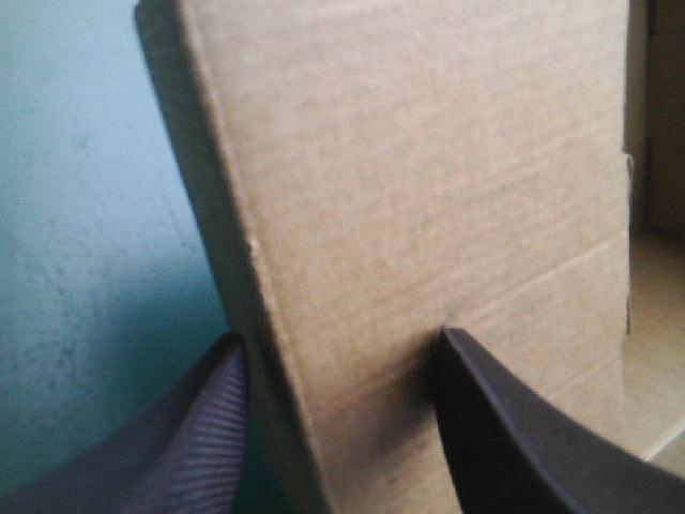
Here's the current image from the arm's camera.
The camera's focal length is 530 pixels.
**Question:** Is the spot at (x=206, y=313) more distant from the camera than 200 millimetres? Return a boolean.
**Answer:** True

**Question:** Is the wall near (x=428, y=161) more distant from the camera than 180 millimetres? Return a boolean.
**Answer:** False

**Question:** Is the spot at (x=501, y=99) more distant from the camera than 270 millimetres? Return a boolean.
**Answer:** False

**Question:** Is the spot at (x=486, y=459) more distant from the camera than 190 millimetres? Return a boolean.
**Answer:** False

